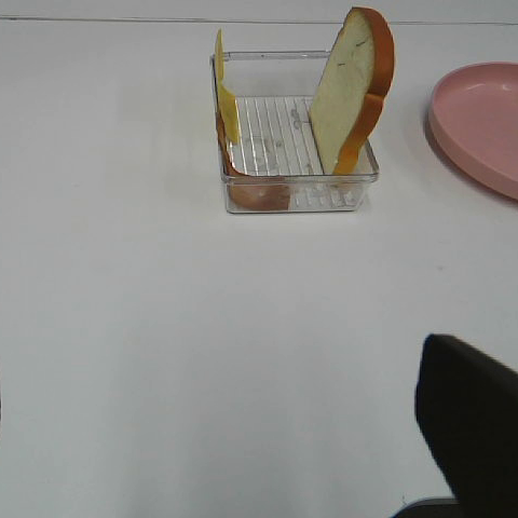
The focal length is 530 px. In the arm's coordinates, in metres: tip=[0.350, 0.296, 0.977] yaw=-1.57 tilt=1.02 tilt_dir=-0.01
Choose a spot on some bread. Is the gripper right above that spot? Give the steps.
Bread: at (358, 69)
Where the gripper would land: below the image
Error right in the image ≈ 0.132 m
Error up in the image ≈ 0.335 m
Image right, in the arm's axes = (cos(yaw), sin(yaw)) = (cos(-1.57), sin(-1.57)) = (0.001, -1.000)
Image up, in the arm's axes = (-sin(yaw), cos(yaw)) = (1.000, 0.001)
Move = error right × image right + error up × image up = 0.132 × (0.001, -1.000) + 0.335 × (1.000, 0.001) = (0.335, -0.132) m
New position = tip + move = (0.350, 0.296) + (0.335, -0.132) = (0.685, 0.164) m
Length of the move = √(0.335² + (-0.132)²) = 0.360 m
Lined up (within 0.02 m)? 0.360 ≥ 0.02, so no
